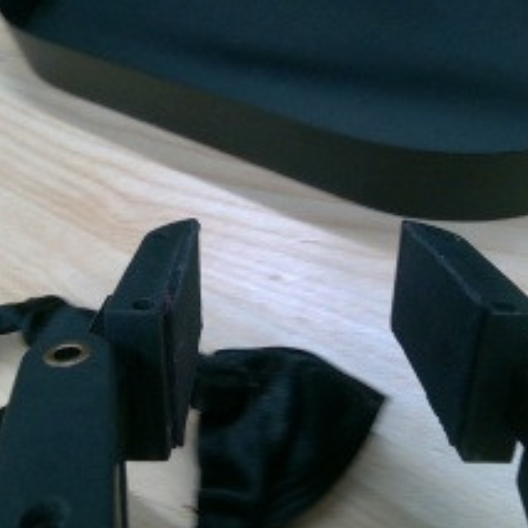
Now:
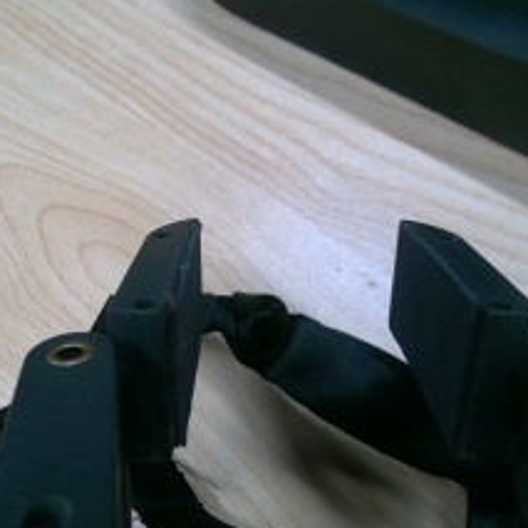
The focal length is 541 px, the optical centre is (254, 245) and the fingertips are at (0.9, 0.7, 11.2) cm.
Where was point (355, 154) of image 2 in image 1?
[142, 185]
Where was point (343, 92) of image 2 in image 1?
[136, 139]
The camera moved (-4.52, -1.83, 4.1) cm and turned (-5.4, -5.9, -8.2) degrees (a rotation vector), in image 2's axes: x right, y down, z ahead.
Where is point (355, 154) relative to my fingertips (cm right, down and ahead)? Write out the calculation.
Match in image 1: (142, 185)
Lens distortion: small
Corrected for the turn = (142, 185) rotated by (5.4, 5.9, 8.2) degrees = (211, 123)
Disparity in x = 211 - 355 = -144 px
Pixels from centre = 211 - 254 = -43 px
Depth = (focal length · move right - pixels from centre · move ahead) / disparity = (541 · (-4.52) - (-43) · 4.1) / (-144) = (-2445.32 - (-176.3)) / (-144) = -2269.02 / (-144) = 15.8 cm
Right of the camera = (x - centre x) · depth / focal length = (355 - 254) · 15.8 / 541 = 2.9 cm
Down from the camera = (y - centre y) · depth / focal length = (154 - 245) · 15.8 / 541 = -2.7 cm
Offset = (right, down, depth) - fingertips = (2.9, -2.7, 15.8) - (0.9, 0.7, 11.2) = (2.0, -3.4, 4.6) cm
Between the fingers? no
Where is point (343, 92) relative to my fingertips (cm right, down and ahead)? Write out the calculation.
Match in image 1: (136, 139)
Lens distortion: small
Corrected for the turn = (136, 139) rotated by (5.4, 5.9, 8.2) degrees = (211, 75)
Disparity in x = 211 - 343 = -132 px
Pixels from centre = 211 - 254 = -43 px
Depth = (focal length · move right - pixels from centre · move ahead) / disparity = (541 · (-4.52) - (-43) · 4.1) / (-132) = (-2445.32 - (-176.3)) / (-132) = -2269.02 / (-132) = 17.2 cm
Right of the camera = (x - centre x) · depth / focal length = (343 - 254) · 17.2 / 541 = 2.8 cm
Down from the camera = (y - centre y) · depth / focal length = (92 - 245) · 17.2 / 541 = -4.9 cm
Offset = (right, down, depth) - fingertips = (2.8, -4.9, 17.2) - (0.9, 0.7, 11.2) = (1.9, -5.6, 6.0) cm
Between the fingers? no
